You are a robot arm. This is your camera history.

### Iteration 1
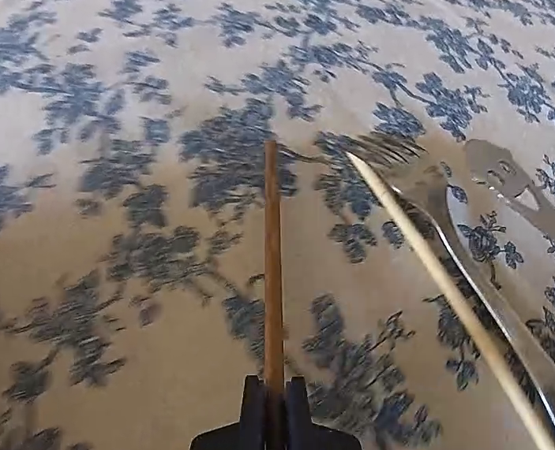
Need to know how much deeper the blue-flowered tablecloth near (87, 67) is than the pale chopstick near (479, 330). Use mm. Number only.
99
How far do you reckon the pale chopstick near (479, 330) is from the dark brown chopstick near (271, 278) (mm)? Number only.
76
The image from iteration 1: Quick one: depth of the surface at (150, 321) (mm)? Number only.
162
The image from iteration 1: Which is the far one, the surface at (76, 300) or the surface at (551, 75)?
surface at (551, 75)

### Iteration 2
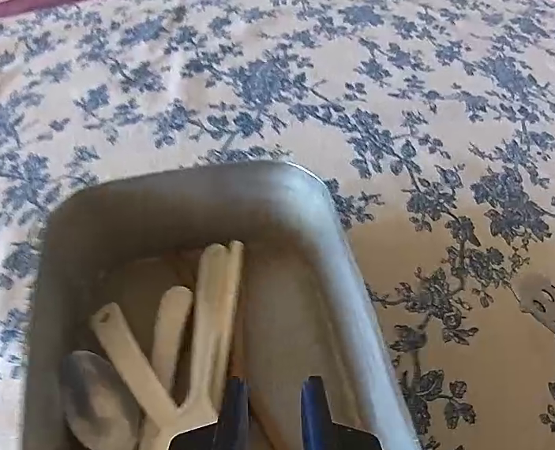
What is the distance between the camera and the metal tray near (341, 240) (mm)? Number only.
187

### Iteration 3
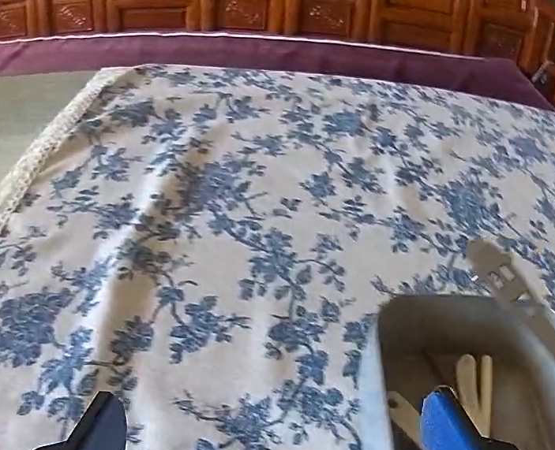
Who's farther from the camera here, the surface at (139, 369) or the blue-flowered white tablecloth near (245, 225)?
blue-flowered white tablecloth near (245, 225)
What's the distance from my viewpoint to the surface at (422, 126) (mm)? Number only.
550
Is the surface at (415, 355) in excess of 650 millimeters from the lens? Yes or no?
No
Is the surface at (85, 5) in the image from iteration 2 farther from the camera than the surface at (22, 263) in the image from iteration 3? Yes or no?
Yes
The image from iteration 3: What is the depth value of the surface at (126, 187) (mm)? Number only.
413
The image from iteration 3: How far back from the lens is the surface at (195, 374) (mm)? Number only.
268
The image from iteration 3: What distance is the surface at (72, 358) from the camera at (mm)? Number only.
265
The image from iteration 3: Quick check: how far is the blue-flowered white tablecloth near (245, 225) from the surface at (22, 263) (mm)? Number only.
175
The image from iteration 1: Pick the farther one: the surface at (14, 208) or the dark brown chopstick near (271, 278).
surface at (14, 208)
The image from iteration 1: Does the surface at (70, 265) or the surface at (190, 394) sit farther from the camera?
surface at (70, 265)
